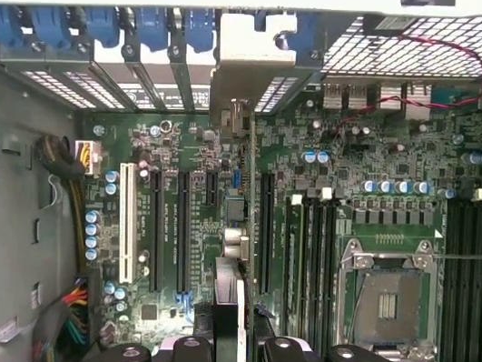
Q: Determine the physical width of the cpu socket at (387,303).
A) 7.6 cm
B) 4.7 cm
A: A
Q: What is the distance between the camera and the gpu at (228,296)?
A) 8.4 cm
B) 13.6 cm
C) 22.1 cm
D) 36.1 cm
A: B
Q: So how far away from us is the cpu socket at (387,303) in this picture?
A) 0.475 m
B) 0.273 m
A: B
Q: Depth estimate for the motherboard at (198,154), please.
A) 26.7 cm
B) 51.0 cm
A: A
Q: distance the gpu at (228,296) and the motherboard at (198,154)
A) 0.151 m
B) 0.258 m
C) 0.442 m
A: A
